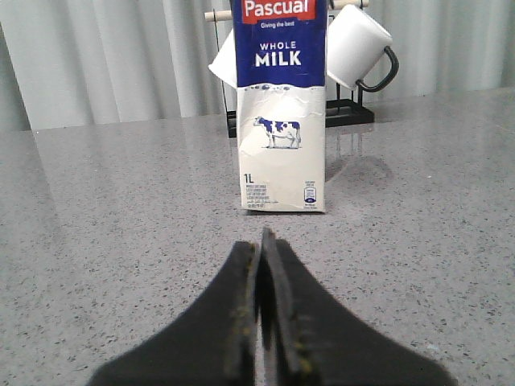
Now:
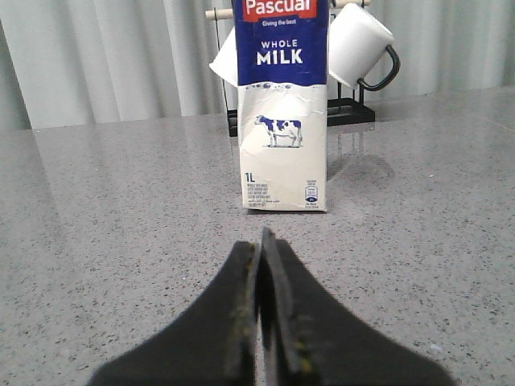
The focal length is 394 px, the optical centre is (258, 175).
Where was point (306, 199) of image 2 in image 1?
[305, 199]
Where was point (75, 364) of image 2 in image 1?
[74, 365]
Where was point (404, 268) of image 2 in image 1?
[402, 269]
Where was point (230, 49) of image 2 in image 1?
[229, 51]
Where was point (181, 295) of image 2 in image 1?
[180, 296]
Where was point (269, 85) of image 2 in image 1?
[267, 87]
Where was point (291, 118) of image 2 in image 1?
[290, 119]
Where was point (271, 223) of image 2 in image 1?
[270, 224]
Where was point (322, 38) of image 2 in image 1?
[320, 40]
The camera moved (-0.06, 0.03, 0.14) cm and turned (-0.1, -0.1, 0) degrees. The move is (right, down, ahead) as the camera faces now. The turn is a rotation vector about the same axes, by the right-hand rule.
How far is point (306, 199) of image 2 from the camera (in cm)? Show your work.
In image 1: (305, 199)
Lens distortion: small
Corrected for the turn = (305, 199) rotated by (0.1, 0.1, 0) degrees = (306, 198)
Shift in y = 198 - 199 = -1 px, too small to triangulate
Estimated depth ≈ 33.7 cm
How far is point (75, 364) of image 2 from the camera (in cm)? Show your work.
In image 1: (74, 365)
Lens distortion: small
Corrected for the turn = (74, 365) rotated by (0.1, 0.1, 0) degrees = (75, 364)
Shift in x = 75 - 75 = 0 px, too small to triangulate
Estimated depth ≈ 20.9 cm
